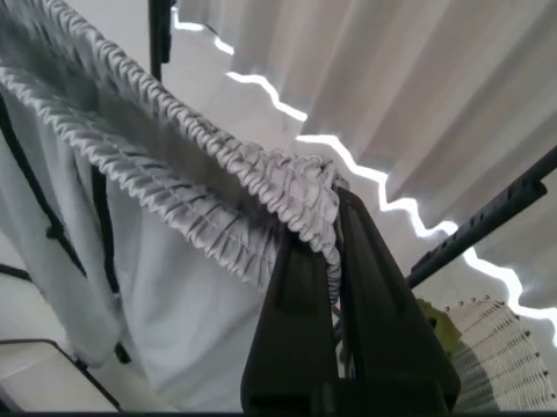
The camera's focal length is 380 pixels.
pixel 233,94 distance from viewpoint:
1.53 m.
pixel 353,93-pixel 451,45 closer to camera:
Pixel 451,45.
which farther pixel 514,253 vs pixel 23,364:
Pixel 514,253.
